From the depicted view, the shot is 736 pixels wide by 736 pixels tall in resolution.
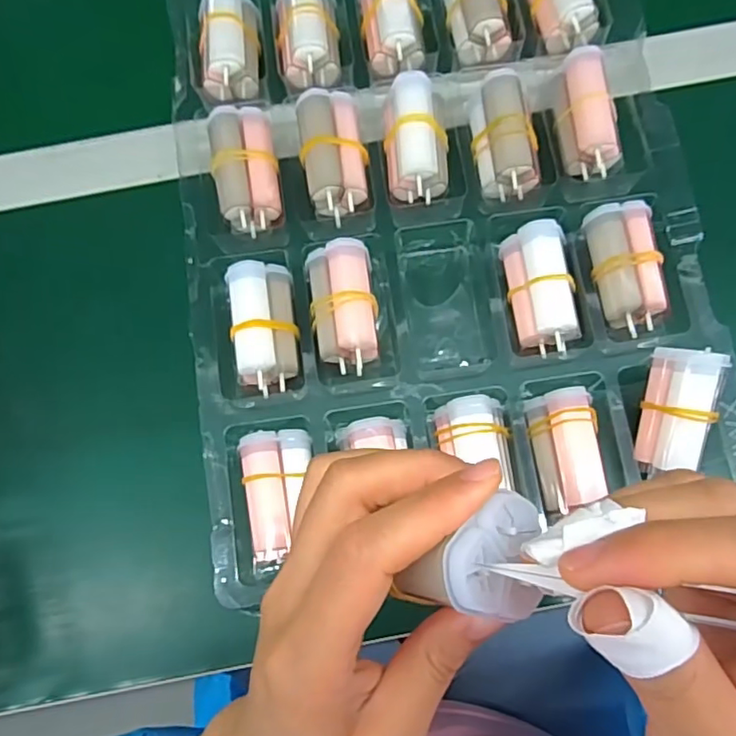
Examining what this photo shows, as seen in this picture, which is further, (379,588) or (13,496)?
(13,496)

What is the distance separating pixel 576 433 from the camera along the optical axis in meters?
0.29

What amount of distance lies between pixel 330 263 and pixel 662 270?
18.0 cm

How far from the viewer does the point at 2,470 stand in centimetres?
33.9

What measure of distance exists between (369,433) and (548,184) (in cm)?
18.3

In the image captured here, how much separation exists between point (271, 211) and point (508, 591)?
0.27 metres

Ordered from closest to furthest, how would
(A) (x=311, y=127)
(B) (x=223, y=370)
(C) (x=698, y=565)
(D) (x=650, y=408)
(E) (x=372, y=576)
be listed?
(C) (x=698, y=565) < (E) (x=372, y=576) < (D) (x=650, y=408) < (B) (x=223, y=370) < (A) (x=311, y=127)

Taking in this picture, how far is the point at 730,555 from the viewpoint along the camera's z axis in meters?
0.11

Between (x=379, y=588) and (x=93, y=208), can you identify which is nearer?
(x=379, y=588)

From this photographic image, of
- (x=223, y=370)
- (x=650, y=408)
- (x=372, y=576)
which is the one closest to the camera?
(x=372, y=576)

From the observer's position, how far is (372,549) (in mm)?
144

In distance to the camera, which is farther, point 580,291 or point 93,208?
point 93,208

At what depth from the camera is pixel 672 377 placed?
282 mm

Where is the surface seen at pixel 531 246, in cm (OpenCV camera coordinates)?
(8.9, -6.2, 32.4)

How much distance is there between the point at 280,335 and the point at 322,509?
16.9 cm

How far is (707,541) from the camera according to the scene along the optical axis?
0.374 ft

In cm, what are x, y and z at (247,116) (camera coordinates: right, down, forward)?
(-6.7, -13.8, 36.8)

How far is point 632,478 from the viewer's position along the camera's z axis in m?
0.29

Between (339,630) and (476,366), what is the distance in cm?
21.5

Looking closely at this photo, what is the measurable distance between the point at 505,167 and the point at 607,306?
0.318 feet

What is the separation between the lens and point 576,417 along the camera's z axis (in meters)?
0.29

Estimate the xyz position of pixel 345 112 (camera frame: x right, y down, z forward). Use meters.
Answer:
(-0.011, -0.141, 0.366)

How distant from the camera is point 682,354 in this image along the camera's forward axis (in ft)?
0.92
